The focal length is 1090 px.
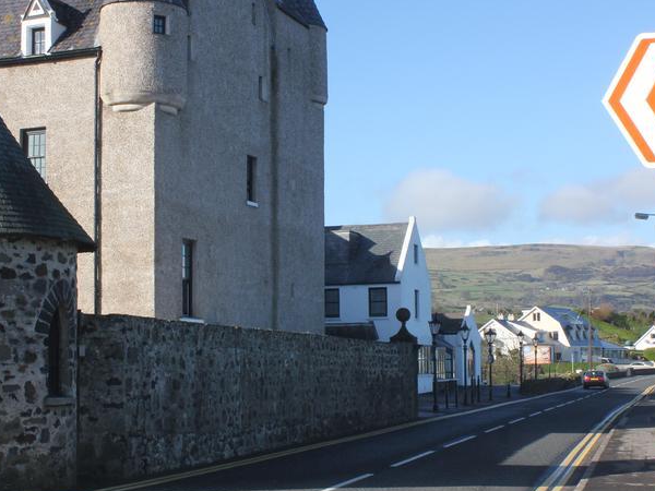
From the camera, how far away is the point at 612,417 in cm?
4174

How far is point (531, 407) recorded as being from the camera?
50.4 m

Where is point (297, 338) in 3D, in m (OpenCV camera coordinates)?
(-0.78, 2.41, 28.36)

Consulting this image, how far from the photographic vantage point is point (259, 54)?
35.5m

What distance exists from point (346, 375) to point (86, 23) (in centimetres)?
1265

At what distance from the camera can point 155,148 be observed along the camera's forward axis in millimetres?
28968

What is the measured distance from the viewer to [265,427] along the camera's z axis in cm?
2605

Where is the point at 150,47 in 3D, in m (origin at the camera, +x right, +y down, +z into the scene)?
(-4.68, -5.23, 28.87)

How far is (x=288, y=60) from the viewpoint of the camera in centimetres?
3787

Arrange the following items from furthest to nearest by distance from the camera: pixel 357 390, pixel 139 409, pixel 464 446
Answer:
pixel 357 390
pixel 464 446
pixel 139 409

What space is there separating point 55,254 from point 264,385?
8.52 metres

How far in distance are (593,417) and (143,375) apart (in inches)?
1018

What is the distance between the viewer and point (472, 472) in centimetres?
2108

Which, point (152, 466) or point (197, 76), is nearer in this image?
point (152, 466)

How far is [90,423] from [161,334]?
2361 mm

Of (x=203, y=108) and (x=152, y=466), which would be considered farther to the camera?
(x=203, y=108)

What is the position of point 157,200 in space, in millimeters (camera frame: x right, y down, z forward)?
(-4497, -1201, 29033)

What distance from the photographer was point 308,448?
2684 cm

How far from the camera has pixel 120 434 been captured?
19601 mm

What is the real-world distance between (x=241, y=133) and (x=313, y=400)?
9197 mm

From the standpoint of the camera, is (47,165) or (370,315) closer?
(47,165)

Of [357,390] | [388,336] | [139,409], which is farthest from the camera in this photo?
[388,336]

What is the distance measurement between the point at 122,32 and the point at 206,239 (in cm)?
644
